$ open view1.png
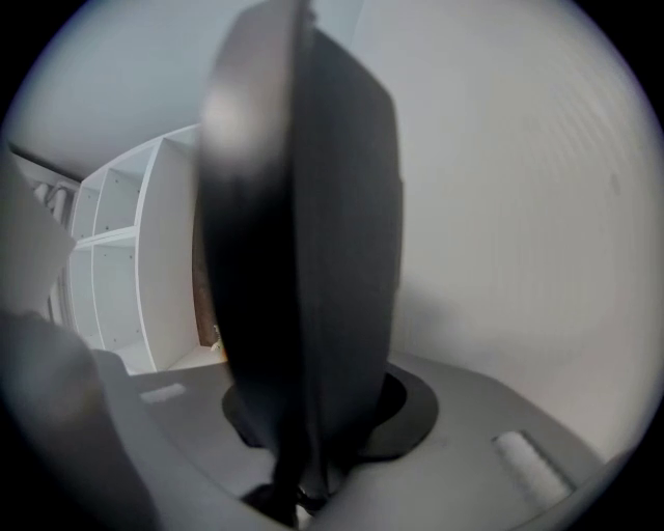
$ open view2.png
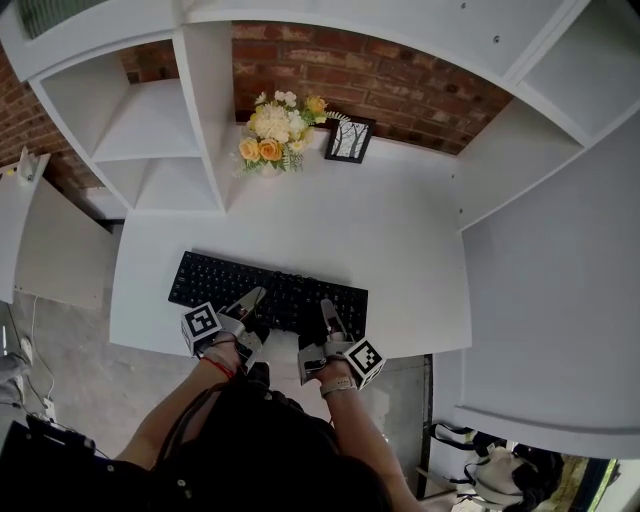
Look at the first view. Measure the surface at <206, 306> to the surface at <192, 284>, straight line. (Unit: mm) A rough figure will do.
Around 109 millimetres
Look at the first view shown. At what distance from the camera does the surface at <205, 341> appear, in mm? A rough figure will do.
Around 512 millimetres
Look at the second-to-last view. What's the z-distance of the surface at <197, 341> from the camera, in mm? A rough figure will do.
Around 466 millimetres
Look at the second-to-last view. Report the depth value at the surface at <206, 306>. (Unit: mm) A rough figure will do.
Around 543 millimetres
